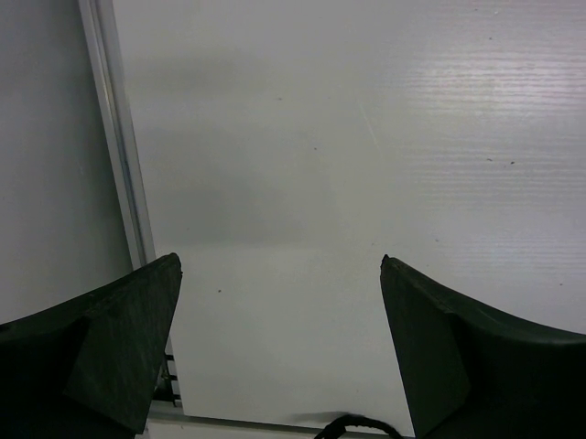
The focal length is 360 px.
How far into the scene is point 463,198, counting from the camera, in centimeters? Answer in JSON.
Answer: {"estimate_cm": 28.5}
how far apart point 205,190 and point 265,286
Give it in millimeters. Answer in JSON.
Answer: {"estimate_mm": 105}
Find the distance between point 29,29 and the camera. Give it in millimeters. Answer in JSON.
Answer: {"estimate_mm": 298}
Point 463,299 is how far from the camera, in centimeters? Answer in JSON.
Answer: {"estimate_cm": 9.6}
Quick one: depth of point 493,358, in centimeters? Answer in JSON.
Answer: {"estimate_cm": 6.6}
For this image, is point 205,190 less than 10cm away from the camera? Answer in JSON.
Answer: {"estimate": false}
